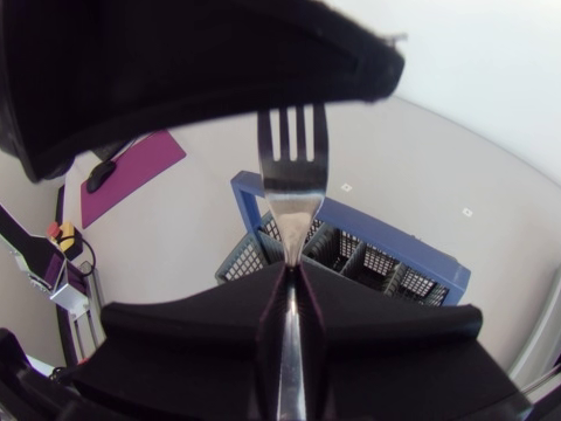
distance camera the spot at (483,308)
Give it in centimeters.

about 28.4 centimeters

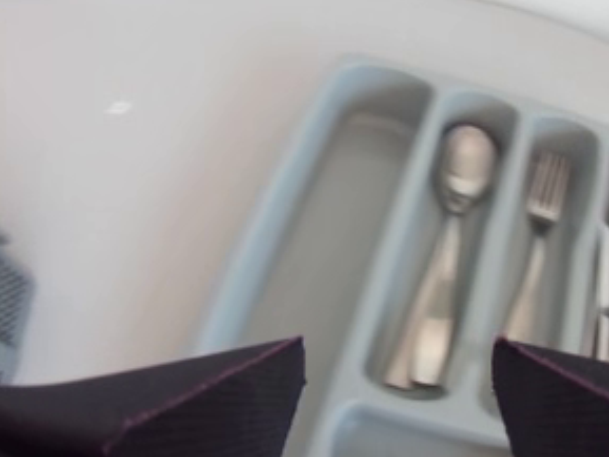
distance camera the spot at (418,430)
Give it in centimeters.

about 26.3 centimeters

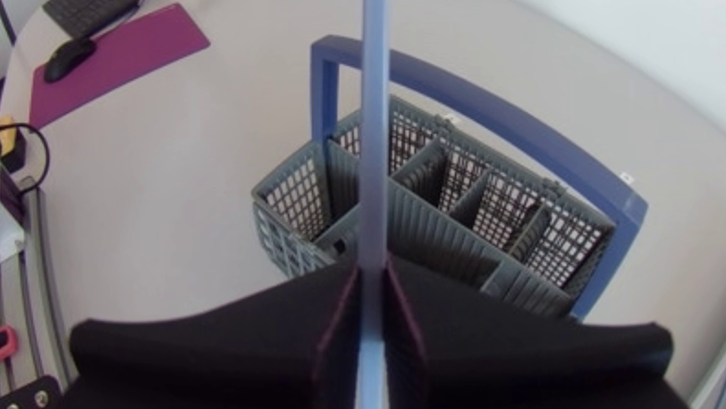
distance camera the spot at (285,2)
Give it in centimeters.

about 71.9 centimeters

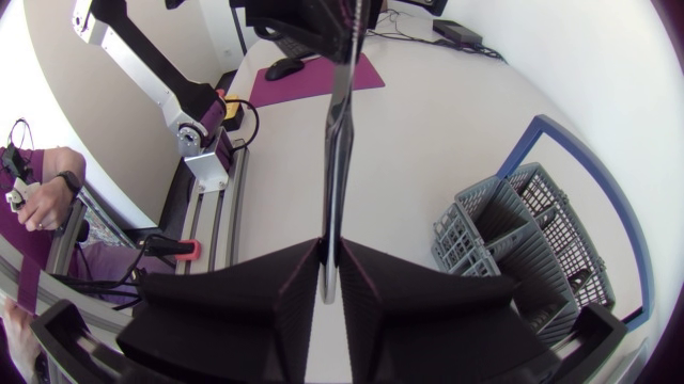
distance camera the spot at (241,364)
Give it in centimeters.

about 3.0 centimeters

